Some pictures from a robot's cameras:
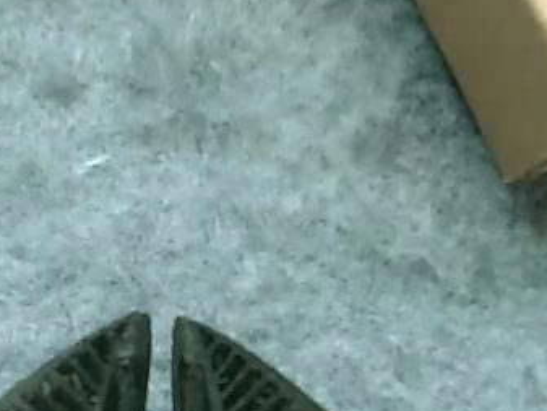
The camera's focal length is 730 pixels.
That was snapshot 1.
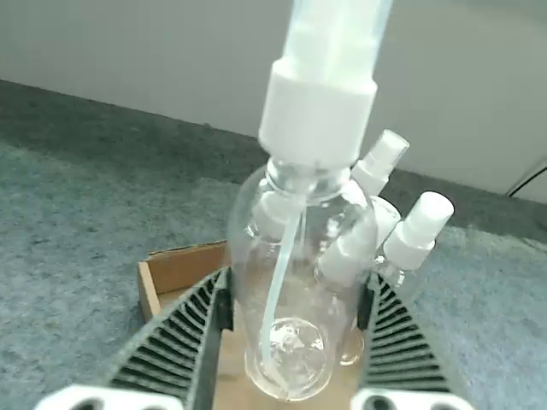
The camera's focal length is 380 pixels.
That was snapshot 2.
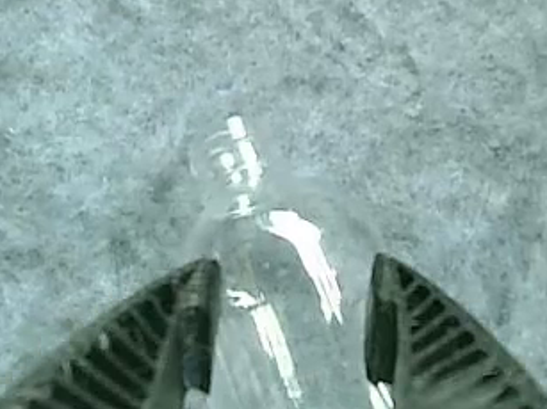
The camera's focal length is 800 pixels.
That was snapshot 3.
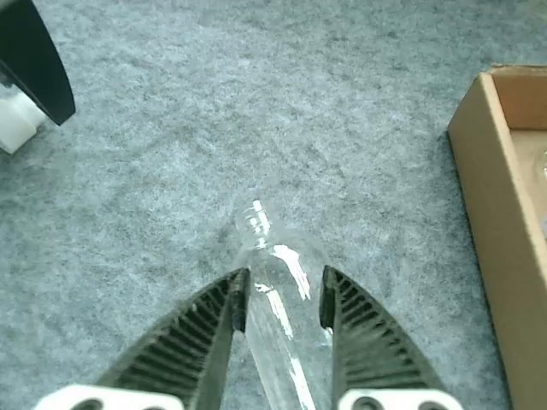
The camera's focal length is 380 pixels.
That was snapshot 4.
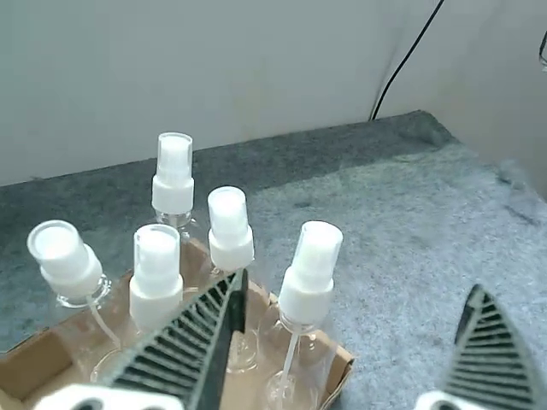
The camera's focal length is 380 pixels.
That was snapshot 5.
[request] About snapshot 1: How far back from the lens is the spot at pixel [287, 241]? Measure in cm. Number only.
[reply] 14.5
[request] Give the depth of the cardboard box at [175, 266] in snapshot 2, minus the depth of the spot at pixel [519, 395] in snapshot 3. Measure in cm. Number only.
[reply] 16.3
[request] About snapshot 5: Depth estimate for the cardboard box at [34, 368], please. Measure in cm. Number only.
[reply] 23.9
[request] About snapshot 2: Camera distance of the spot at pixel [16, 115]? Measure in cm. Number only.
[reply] 37.4
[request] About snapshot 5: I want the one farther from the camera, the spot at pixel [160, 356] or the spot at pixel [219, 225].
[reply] spot at pixel [219, 225]
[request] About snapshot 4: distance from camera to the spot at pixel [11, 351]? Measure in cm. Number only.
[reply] 15.7
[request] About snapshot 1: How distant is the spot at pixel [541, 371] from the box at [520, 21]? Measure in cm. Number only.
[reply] 6.6
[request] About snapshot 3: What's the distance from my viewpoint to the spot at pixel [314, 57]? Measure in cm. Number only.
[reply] 19.6
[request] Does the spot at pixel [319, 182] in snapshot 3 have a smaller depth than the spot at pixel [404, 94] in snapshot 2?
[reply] Yes
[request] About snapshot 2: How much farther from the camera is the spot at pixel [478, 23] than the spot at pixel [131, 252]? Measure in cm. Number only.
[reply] 8.0
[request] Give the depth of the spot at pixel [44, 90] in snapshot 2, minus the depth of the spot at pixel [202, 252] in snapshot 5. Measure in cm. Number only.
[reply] 16.0
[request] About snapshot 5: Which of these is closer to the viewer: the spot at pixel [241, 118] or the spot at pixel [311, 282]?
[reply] spot at pixel [311, 282]
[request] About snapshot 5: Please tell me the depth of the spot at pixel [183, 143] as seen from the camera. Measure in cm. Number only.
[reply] 20.5
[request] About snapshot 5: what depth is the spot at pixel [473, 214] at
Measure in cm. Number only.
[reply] 39.4
